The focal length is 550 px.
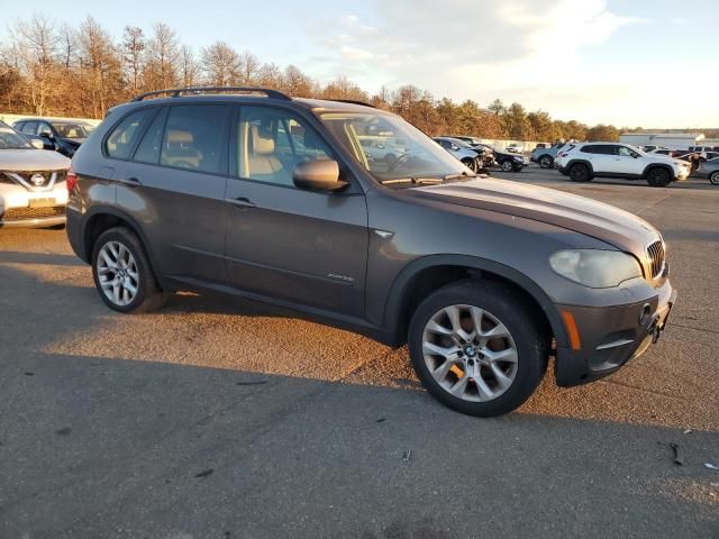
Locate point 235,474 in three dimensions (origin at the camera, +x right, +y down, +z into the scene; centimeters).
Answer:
(-58, 96, 257)

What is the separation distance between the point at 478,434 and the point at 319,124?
7.10 ft

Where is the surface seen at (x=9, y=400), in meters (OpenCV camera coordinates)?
(-2.05, 0.77, 3.21)

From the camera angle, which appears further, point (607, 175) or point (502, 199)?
point (607, 175)

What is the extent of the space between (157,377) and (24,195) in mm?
5001

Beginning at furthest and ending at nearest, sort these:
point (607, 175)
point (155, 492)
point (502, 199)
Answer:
point (607, 175), point (502, 199), point (155, 492)

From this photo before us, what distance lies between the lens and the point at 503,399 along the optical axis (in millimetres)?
3033

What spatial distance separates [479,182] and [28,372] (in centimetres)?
333

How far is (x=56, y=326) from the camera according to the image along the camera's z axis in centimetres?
439

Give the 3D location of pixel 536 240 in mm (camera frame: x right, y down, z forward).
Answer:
(929, -150, 2871)

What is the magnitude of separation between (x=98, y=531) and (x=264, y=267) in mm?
1940

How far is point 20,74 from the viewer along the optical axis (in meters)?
41.0

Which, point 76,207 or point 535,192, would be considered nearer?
point 535,192

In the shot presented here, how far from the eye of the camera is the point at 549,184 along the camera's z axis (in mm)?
21359

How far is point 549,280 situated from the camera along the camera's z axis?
2.81 m

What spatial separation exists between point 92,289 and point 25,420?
105 inches

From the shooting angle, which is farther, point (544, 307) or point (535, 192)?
point (535, 192)

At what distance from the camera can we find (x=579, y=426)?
3062 mm

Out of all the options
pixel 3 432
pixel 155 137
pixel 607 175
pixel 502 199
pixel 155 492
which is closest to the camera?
pixel 155 492

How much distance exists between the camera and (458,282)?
10.3ft

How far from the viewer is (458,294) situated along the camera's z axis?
3.05 meters

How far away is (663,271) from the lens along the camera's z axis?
3.42 metres

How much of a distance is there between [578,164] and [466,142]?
24.2ft
